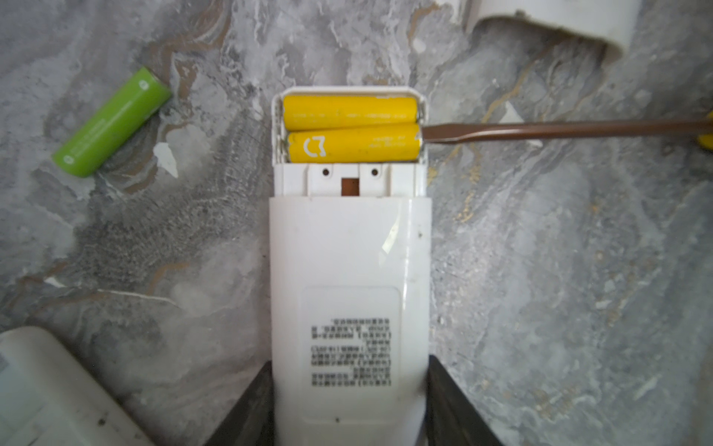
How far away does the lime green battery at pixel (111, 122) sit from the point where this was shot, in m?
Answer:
0.084m.
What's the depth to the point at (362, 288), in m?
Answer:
Maybe 0.078m.
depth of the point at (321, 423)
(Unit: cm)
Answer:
About 8.0cm.
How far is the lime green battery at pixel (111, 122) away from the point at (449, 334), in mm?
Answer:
My estimate is 140mm.
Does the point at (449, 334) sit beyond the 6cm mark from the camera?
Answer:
yes
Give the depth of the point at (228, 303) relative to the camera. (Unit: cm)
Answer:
Approximately 9.7cm.
